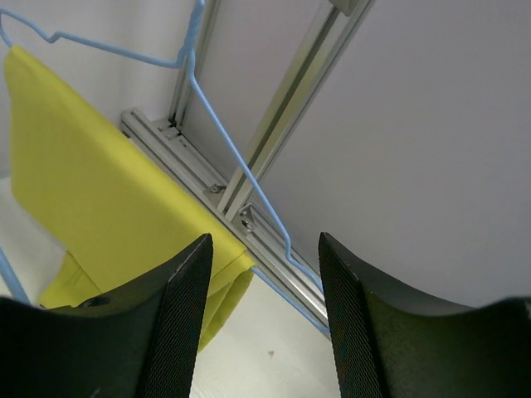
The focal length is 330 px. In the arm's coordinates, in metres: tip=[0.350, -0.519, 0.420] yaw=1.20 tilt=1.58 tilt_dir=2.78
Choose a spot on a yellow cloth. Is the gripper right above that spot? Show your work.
Yellow cloth: at (122, 219)
Going straight down, the gripper lands at: (152, 393)
Offset right in the picture: about -0.082 m
Offset up in the picture: about 0.109 m
Picture right, in the arm's axes = (cos(yaw), sin(yaw)) = (cos(1.20), sin(1.20)) = (0.362, 0.932)
Picture up, in the arm's axes = (-sin(yaw), cos(yaw)) = (-0.932, 0.362)
Move = offset right * picture right + offset up * picture up = -0.082 * (0.362, 0.932) + 0.109 * (-0.932, 0.362) = (-0.131, -0.037) m
Target = tip + move = (0.350, -0.519) + (-0.131, -0.037) = (0.219, -0.556) m
Distance to move = sqrt((-0.131)^2 + (-0.037)^2) = 0.136 m
Lined up (within 0.02 m)? 0.136 >= 0.02, so no
